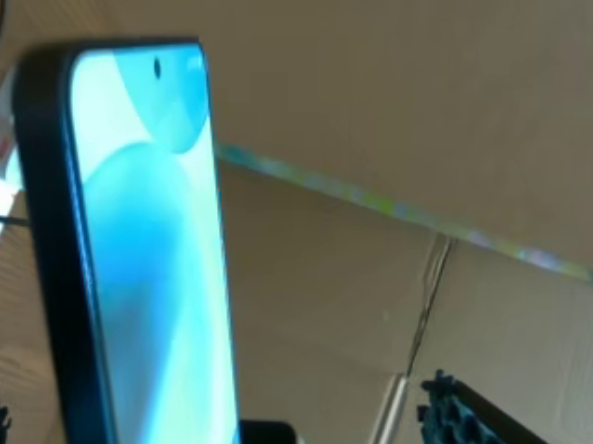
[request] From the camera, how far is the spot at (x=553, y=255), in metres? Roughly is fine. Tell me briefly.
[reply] Looking through the camera, the spot at (x=553, y=255) is about 0.93 m away.
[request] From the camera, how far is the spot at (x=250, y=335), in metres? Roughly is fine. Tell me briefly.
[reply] Looking through the camera, the spot at (x=250, y=335) is about 0.89 m away.
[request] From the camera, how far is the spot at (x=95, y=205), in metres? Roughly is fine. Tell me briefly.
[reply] Looking through the camera, the spot at (x=95, y=205) is about 0.07 m away.
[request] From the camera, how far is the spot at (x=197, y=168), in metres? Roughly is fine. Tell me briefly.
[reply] Looking through the camera, the spot at (x=197, y=168) is about 0.12 m away.
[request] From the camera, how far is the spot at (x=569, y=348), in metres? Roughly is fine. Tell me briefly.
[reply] Looking through the camera, the spot at (x=569, y=348) is about 0.90 m away.
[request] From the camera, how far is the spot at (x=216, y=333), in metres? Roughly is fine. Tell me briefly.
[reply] Looking through the camera, the spot at (x=216, y=333) is about 0.14 m away.
